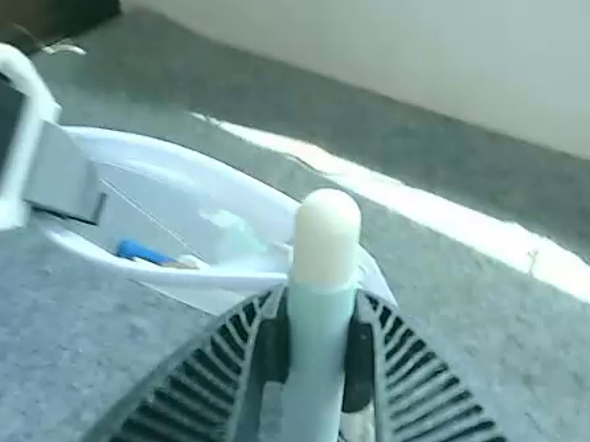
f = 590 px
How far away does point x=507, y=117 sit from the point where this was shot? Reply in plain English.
Point x=507, y=117 is at a depth of 513 millimetres.
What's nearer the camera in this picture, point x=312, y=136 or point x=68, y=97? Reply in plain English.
Between point x=312, y=136 and point x=68, y=97, the one closer to the camera is point x=312, y=136.
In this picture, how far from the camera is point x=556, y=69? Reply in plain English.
Point x=556, y=69 sits 457 millimetres from the camera.
